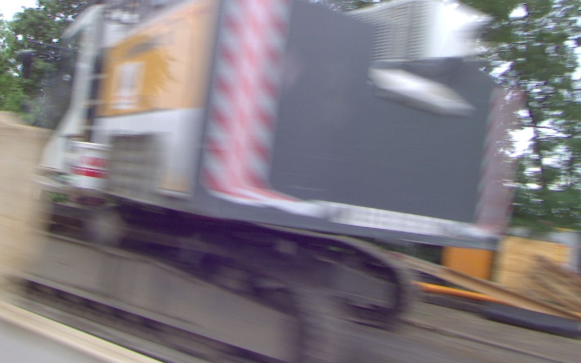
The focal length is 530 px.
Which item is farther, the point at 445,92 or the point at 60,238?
the point at 60,238

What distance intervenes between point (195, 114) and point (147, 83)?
3.20 feet

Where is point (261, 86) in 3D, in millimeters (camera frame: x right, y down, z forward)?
(-183, -563, 3289)

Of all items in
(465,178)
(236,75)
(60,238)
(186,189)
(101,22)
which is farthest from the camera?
(101,22)

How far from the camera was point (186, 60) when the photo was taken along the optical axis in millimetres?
3669

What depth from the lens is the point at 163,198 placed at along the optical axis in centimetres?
377

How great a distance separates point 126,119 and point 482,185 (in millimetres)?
3038

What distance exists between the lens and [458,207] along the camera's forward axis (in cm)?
431

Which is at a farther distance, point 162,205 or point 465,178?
point 465,178

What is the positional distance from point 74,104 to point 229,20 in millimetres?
3677

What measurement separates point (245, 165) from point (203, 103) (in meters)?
0.50

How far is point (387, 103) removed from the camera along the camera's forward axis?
382 cm

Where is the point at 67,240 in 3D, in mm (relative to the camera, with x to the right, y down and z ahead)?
(-2170, 557, 4982)

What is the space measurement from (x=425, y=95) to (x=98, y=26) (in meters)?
3.78

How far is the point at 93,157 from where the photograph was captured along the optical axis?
4492mm

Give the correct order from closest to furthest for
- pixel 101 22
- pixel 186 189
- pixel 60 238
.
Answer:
pixel 186 189 < pixel 60 238 < pixel 101 22

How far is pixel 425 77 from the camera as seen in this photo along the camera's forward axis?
4.61 metres

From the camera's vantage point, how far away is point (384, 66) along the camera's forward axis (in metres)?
3.77

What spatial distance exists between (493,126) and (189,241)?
105 inches

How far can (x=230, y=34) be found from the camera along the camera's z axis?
326 cm

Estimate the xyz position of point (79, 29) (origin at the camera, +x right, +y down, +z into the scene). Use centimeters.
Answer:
(-263, -183, 640)

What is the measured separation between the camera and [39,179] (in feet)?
8.87

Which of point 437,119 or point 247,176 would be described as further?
point 437,119
